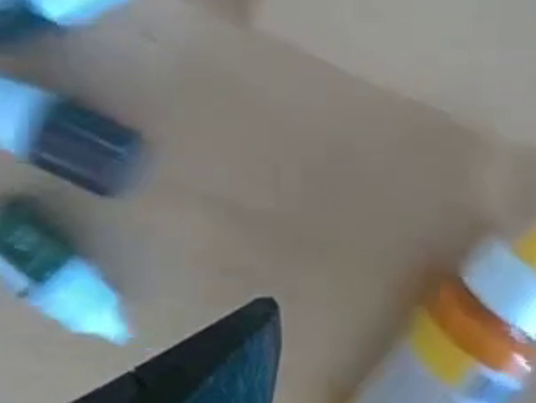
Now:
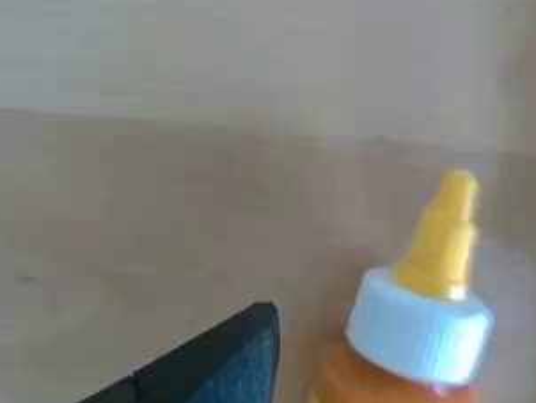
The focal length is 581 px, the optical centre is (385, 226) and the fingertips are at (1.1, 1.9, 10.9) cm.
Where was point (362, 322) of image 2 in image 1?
[481, 269]
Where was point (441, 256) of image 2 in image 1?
out of view
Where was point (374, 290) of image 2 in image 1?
[493, 249]
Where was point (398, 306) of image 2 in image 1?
[507, 266]
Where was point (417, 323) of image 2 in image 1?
[516, 283]
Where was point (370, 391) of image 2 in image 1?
[470, 317]
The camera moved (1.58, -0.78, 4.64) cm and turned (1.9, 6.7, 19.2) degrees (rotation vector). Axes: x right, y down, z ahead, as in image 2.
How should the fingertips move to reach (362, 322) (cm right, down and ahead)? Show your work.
Match in image 1: (481, 269)
Lens distortion: small
With the camera's turn undone = (481, 269) rotated by (-1.9, -6.7, -19.2) degrees = (425, 265)
Parallax in x = 425 − 362 = 63 px
Pixels from centre = 425 − 385 = 40 px
Depth = (focal length × move right − pixels from centre × move ahead) / parallax = (581 × 1.58 − 40 × 4.64) / 63 = (917.98 − 185.6) / 63 = 732.38 / 63 = 11.6 cm
Right of the camera = (x − centre x) × depth / focal length = (362 − 385) × 11.6 / 581 = -0.5 cm
Down from the camera = (y − centre y) × depth / focal length = (322 − 226) × 11.6 / 581 = 1.9 cm
From the fingertips = (right, down, depth) − fingertips = (-0.5, 1.9, 11.6) − (1.1, 1.9, 10.9) = (-1.6, 0.0, 0.7) cm
Between the fingers? maybe
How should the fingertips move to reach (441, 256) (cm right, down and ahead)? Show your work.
Match in image 1: out of view, so can't triangulate
Estimated depth ≈ 11.2 cm
Right of the camera = (x − centre x) × depth / focal length = (441 − 385) × 11.2 / 581 = 1.1 cm
Down from the camera = (y − centre y) × depth / focal length = (256 − 226) × 11.2 / 581 = 0.6 cm
From the fingertips = (right, down, depth) − fingertips = (1.1, 0.6, 11.2) − (1.1, 1.9, 10.9) = (0.0, -1.3, 0.3) cm
Between the fingers? maybe
